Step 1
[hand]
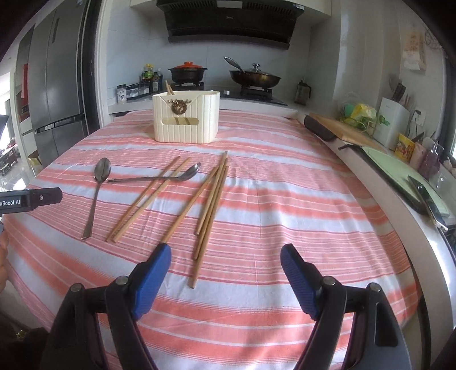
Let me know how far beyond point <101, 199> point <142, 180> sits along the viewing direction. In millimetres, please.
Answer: 43 mm.
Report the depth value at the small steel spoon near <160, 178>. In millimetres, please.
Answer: 282 mm.
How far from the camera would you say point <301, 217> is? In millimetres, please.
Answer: 238 mm.
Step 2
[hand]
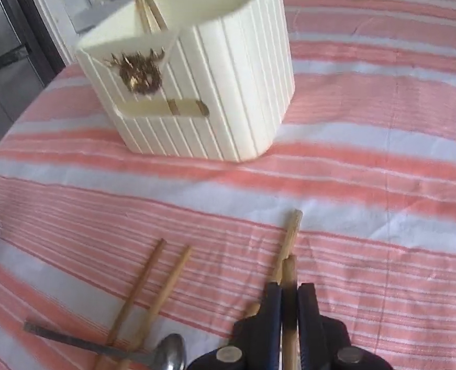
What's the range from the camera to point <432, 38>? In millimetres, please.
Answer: 331 mm.
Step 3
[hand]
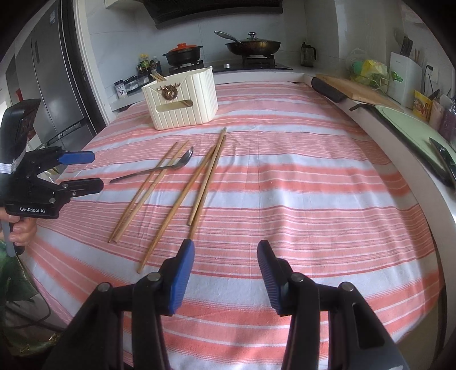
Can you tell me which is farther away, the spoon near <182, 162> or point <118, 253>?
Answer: The spoon near <182, 162>.
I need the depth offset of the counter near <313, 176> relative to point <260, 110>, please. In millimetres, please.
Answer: -177 mm.
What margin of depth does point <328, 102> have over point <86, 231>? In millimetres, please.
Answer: 226 mm.
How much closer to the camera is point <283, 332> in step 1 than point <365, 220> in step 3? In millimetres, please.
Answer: 49 mm.
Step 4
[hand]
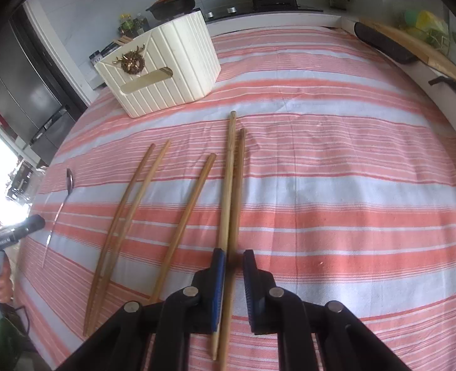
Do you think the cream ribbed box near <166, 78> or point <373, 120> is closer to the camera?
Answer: Point <373, 120>.
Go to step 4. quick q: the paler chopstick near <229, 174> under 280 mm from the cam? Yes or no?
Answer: Yes.
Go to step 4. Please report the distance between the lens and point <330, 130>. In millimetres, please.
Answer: 165 mm.
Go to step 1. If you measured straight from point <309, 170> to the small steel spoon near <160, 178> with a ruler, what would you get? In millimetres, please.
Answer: 306 mm.
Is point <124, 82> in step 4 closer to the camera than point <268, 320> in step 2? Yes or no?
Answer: No.
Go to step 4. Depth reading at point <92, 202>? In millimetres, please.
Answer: 207 mm.
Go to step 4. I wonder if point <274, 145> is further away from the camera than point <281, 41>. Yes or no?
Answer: No.
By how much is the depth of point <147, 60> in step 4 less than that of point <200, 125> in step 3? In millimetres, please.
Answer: 183 mm.
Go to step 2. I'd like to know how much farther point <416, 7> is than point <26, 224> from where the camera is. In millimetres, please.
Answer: 96 mm.
